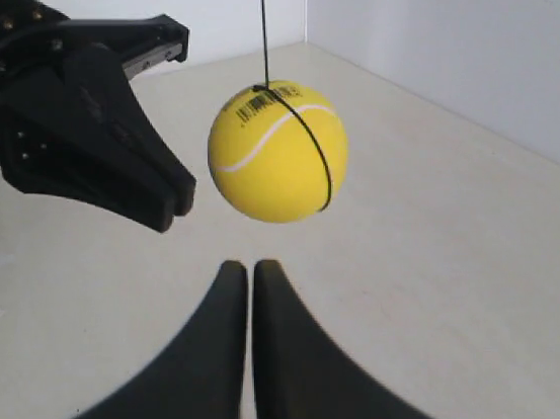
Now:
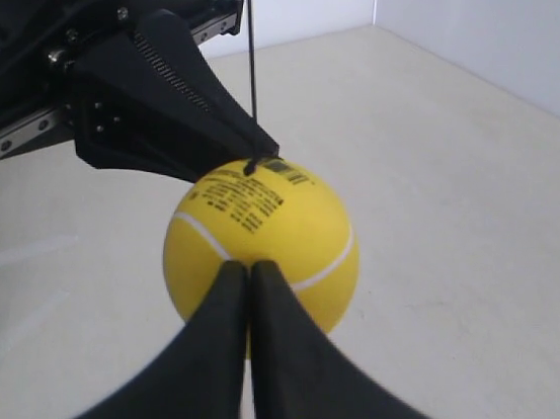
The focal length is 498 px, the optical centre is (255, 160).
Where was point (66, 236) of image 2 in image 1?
[1, 256]
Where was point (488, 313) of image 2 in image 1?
[407, 298]
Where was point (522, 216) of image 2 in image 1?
[438, 209]
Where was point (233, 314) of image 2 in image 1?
on the gripper
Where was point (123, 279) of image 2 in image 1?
[60, 294]
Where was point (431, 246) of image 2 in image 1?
[358, 242]
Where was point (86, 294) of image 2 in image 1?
[22, 311]
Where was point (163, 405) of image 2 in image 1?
on the gripper
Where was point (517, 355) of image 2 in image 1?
[433, 334]
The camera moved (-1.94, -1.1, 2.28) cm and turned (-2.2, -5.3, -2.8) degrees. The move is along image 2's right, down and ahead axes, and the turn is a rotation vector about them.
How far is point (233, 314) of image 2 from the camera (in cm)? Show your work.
Match in image 1: it moves with the camera, so can't triangulate
Depth ≈ 8.9 cm
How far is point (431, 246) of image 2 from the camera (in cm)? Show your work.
Match in image 1: (358, 242)
Lens distortion: small
With the camera's turn undone = (358, 242) rotated by (2.2, 5.3, 2.8) degrees = (403, 230)
Shift in x = 403 - 431 = -28 px
Pixels from centre = 403 - 255 = 148 px
Depth = (focal length · move right - pixels from centre · move ahead) / shift = (498 · (-1.94) - 148 · 2.28) / (-28) = (-966.12 - 337.44) / (-28) = -1303.56 / (-28) = 46.6 cm
